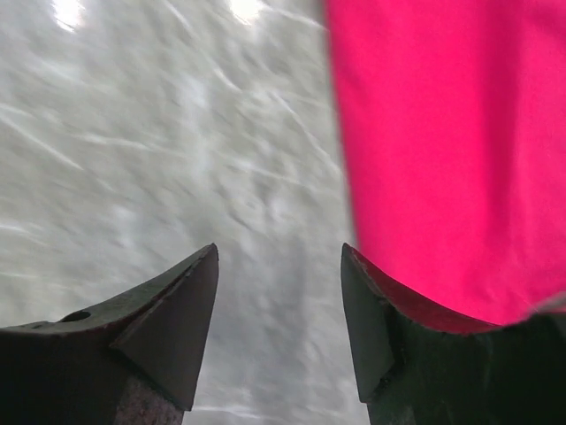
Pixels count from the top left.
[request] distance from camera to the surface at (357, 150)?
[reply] 7.2 in
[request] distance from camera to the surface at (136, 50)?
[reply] 5.9 in
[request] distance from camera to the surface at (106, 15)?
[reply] 5.7 in
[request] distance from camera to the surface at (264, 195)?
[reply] 7.2 in
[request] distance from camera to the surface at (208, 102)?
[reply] 6.4 in
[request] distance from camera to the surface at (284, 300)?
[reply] 8.1 in
